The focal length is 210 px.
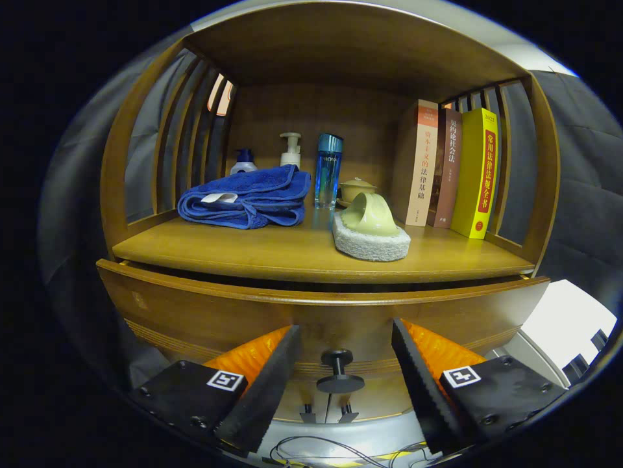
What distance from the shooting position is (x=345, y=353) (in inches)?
5.12

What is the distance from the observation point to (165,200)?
289mm

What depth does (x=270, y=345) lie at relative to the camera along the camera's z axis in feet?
0.36

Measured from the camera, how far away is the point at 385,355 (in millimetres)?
136

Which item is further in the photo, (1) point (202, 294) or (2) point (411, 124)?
(2) point (411, 124)

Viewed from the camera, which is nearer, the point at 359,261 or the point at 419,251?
the point at 359,261

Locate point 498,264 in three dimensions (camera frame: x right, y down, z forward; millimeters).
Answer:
(222, 41, 179)

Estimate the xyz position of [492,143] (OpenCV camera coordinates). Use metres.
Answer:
(0.298, -0.187, 0.229)

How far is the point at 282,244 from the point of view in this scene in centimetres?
22.3

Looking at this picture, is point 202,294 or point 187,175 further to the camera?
point 187,175

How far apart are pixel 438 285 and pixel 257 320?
161mm

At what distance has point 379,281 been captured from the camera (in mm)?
168

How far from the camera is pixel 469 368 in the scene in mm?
52

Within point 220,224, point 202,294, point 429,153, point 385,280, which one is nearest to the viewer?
point 202,294

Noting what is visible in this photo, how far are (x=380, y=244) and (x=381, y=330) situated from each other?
8.7cm

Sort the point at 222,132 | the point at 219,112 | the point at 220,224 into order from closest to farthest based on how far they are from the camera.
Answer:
the point at 220,224
the point at 219,112
the point at 222,132

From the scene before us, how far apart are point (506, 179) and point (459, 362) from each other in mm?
345

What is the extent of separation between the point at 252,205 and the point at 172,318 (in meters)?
0.18

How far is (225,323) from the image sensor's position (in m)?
0.13

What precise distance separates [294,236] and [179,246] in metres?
0.14

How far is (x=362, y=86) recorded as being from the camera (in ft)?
1.33

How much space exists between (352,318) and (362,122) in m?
0.50

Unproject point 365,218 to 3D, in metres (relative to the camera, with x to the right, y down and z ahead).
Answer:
(0.050, -0.017, 0.194)
